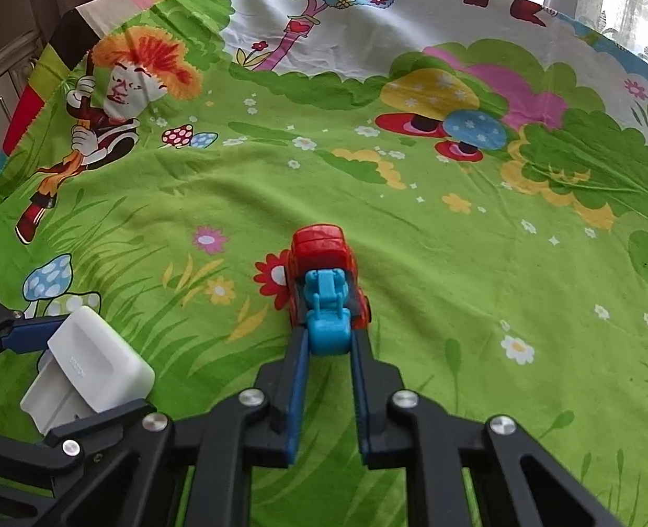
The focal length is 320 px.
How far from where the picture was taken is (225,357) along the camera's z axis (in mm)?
143

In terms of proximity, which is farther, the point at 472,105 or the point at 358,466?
the point at 472,105

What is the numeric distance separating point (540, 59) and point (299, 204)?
27.7 cm

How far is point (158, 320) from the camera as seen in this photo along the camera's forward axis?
0.509 ft

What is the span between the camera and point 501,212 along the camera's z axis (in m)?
0.193

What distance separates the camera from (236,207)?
20.4 centimetres

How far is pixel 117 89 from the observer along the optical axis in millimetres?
240

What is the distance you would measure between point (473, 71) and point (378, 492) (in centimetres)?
32.9

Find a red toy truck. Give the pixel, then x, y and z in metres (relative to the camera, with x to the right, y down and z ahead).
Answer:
(320, 251), at (-0.002, -0.005, 0.137)

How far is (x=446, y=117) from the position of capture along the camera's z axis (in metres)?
0.245

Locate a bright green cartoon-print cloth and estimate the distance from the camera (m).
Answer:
(482, 267), 0.168 m

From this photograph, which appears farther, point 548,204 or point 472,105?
point 472,105

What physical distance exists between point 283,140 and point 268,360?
0.580ft

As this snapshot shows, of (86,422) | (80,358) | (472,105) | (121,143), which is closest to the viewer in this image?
(86,422)

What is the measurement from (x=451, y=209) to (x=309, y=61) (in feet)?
0.724

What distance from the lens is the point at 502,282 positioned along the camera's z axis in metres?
0.160

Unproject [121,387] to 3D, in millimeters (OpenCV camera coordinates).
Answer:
(-87, 54, 111)

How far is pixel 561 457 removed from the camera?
99mm

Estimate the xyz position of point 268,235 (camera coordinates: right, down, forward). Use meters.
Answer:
(-0.033, -0.016, 0.188)
